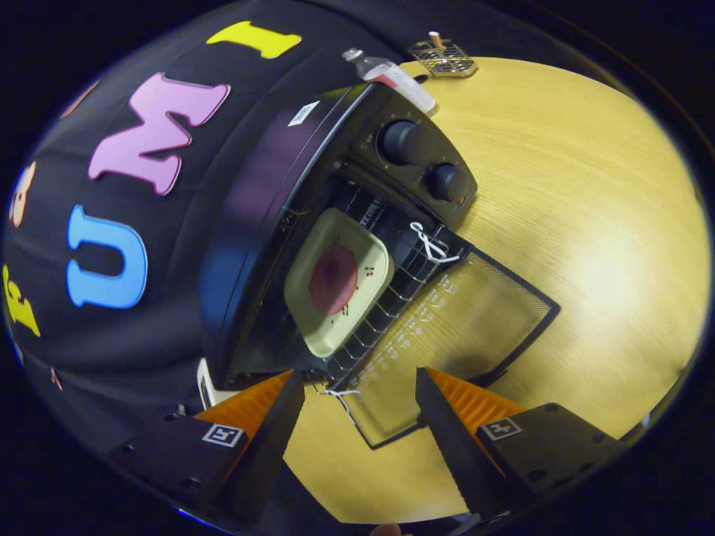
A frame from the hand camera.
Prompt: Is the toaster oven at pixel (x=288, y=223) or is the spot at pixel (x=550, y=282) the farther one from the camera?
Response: the spot at pixel (x=550, y=282)

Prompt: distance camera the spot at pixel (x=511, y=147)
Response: 0.221 m

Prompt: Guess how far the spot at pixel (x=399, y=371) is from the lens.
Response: 0.273 m

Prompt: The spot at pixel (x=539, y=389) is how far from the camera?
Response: 0.158 m

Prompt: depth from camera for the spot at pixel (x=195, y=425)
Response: 0.059 m

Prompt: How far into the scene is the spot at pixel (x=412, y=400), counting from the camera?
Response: 0.247 m

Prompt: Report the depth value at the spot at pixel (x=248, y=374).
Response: 0.227 m

